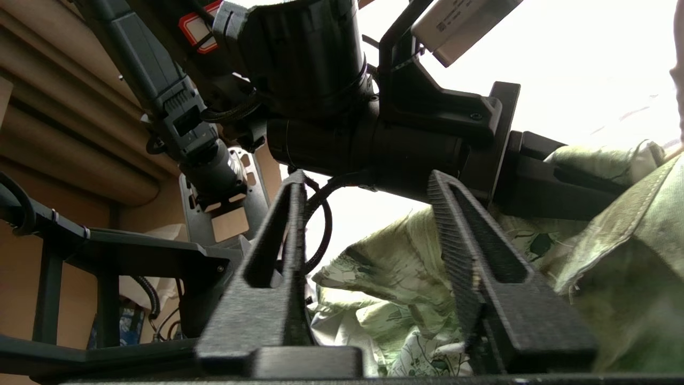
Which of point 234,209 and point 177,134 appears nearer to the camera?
point 177,134

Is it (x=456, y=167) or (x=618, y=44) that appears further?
(x=618, y=44)

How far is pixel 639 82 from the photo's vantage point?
1.555 feet

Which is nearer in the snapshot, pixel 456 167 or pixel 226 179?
pixel 456 167

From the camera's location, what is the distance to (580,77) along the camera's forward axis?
513mm

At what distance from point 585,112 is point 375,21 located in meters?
0.44

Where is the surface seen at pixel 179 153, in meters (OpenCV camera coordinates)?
(-0.232, -0.057, 0.485)

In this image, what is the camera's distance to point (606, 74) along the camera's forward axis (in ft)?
1.63

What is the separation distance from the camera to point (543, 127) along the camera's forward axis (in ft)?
1.66

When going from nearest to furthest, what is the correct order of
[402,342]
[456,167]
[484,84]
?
[456,167]
[402,342]
[484,84]

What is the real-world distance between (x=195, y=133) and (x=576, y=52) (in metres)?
0.59

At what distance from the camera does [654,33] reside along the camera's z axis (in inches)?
19.49

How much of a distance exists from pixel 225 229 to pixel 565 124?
55.6 centimetres

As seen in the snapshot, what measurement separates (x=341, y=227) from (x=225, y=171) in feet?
0.69

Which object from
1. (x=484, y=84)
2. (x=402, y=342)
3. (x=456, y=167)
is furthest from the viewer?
(x=484, y=84)

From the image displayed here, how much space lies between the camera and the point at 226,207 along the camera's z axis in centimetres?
60.2

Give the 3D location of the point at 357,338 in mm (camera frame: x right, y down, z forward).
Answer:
(19, 196, 466)

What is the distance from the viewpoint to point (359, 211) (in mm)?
555

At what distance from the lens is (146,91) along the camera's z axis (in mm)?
421

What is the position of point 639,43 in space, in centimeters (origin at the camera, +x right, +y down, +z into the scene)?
(43.6, -22.2, 49.7)

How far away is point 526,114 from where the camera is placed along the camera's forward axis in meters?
0.52

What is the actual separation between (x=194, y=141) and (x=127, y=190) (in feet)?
4.21

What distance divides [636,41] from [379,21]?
17.39 inches
